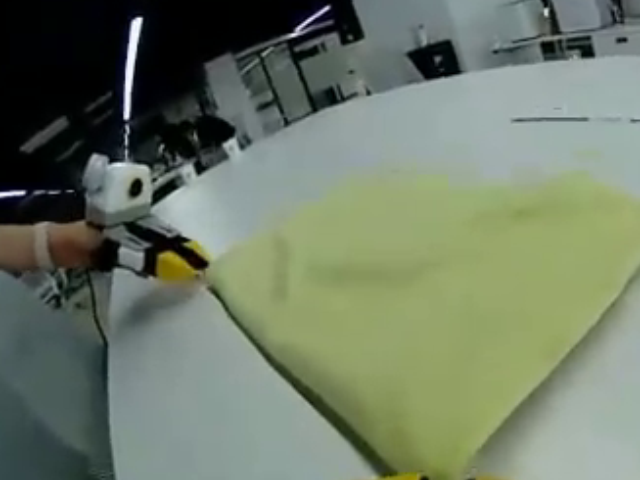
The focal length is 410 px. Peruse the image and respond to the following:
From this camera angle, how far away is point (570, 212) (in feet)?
0.743

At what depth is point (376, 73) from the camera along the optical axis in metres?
3.394

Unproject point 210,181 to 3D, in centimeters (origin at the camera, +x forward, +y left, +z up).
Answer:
(130.2, 36.2, 19.1)

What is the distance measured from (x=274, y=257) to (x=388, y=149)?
32.2cm

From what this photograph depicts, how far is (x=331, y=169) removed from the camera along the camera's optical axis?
0.643 metres

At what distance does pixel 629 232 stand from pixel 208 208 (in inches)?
30.43

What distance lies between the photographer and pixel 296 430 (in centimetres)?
18.4

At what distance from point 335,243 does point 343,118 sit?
988 mm

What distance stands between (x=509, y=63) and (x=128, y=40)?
434.2cm

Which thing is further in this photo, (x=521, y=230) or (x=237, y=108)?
(x=237, y=108)

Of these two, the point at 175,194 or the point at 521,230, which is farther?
the point at 175,194

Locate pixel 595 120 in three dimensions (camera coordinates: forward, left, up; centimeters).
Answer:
(38.7, -30.8, 15.0)

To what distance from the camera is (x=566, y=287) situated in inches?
6.43

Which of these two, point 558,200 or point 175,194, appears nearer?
point 558,200

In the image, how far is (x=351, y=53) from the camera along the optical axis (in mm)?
3570

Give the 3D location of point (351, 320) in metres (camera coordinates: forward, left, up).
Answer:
(0.218, -0.016, -0.043)

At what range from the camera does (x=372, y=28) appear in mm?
3161

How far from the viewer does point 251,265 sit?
1.228 feet

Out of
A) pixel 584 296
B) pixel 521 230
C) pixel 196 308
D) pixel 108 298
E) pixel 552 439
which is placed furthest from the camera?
pixel 108 298

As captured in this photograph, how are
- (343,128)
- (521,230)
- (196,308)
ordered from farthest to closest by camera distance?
(343,128) > (196,308) > (521,230)

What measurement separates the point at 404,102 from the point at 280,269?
852mm

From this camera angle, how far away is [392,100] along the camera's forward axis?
1.191 m

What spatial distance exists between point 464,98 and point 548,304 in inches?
28.99
